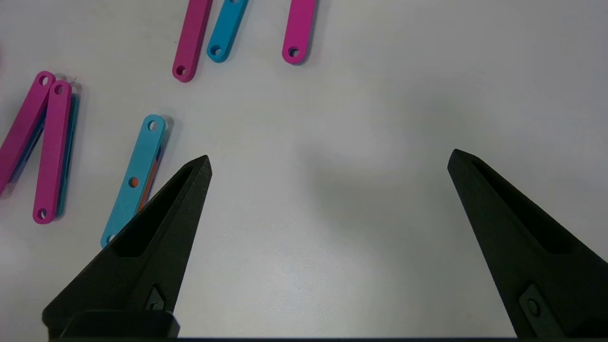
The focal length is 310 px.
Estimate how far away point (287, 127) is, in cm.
25.5
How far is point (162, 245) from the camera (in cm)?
8.0
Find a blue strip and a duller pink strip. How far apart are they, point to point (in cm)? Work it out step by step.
Blue strip: at (148, 144), depth ≈ 25.8 cm
Duller pink strip: at (300, 19), depth ≈ 25.2 cm
Gap across the image ≈ 16.3 cm
Depth gap = 25.8 - 25.2 = 0.6 cm
Straight-line distance = √(gap across the image² + depth gap²) = √(16.3² + 0.6²) = 16.3 cm
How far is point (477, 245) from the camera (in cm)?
22.2
